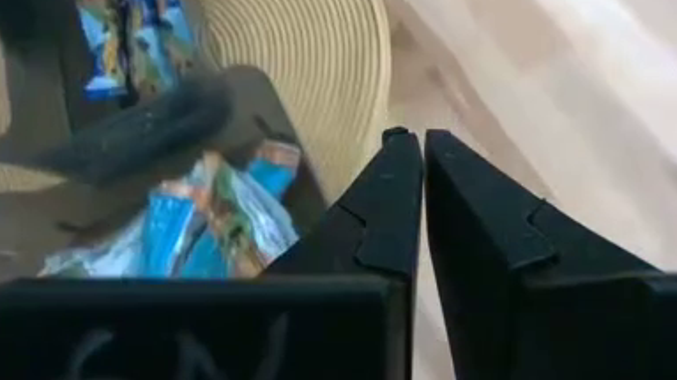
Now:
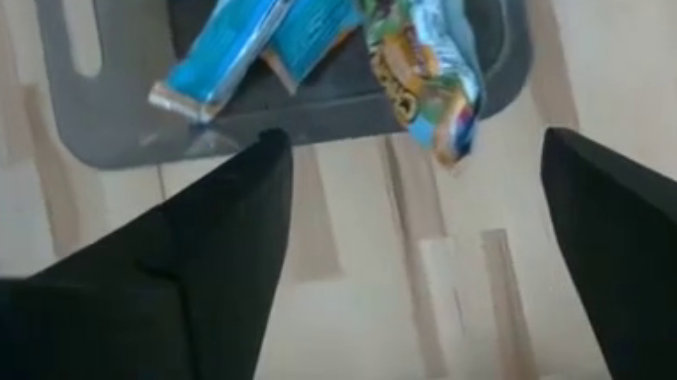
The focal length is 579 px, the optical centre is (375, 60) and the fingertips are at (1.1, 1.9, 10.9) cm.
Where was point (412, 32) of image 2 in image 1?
[255, 246]
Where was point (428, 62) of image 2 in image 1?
[267, 261]
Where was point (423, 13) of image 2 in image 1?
[262, 233]
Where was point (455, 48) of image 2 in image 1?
[285, 247]
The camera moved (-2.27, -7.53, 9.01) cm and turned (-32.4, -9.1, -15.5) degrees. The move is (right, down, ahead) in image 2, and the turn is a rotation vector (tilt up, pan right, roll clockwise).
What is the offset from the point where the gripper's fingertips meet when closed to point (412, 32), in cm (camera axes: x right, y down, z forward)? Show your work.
Same point in image 1: (255, 246)
Lens distortion: small
With the camera's turn undone = (255, 246) rotated by (32.4, 9.1, 15.5) degrees = (351, -114)
Shift in y = -114 - 32 = -146 px
Pixels from centre = -114 - 60 = -174 px
Depth = (focal length × move down - pixels from centre × move ahead) / shift = (579 × (-7.53) - (-174) × 9.01) / (-146) = (-4359.87 - (-1567.74)) / (-146) = -2792.13 / (-146) = 19.1 cm
Right of the camera = (x - centre x) × depth / focal length = (412 - 375) × 19.1 / 579 = 1.2 cm
Down from the camera = (y - centre y) × depth / focal length = (32 - 60) × 19.1 / 579 = -0.9 cm
Offset = (right, down, depth) - fingertips = (1.2, -0.9, 19.1) - (1.1, 1.9, 10.9) = (0.1, -2.8, 8.2) cm
Between the fingers? no
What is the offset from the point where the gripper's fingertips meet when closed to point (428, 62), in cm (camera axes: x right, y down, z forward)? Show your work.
Same point in image 1: (267, 261)
Lens distortion: small
With the camera's turn undone = (267, 261) rotated by (32.4, 9.1, 15.5) degrees = (359, -96)
Shift in y = -96 - 62 = -158 px
Pixels from centre = -96 - 60 = -156 px
Depth = (focal length × move down - pixels from centre × move ahead) / shift = (579 × (-7.53) - (-156) × 9.01) / (-158) = (-4359.87 - (-1405.56)) / (-158) = -2954.31 / (-158) = 18.7 cm
Right of the camera = (x - centre x) × depth / focal length = (428 - 375) × 18.7 / 579 = 1.7 cm
Down from the camera = (y - centre y) × depth / focal length = (62 - 60) × 18.7 / 579 = 0.1 cm
Offset = (right, down, depth) - fingertips = (1.7, 0.1, 18.7) - (1.1, 1.9, 10.9) = (0.6, -1.8, 7.8) cm
Between the fingers? no
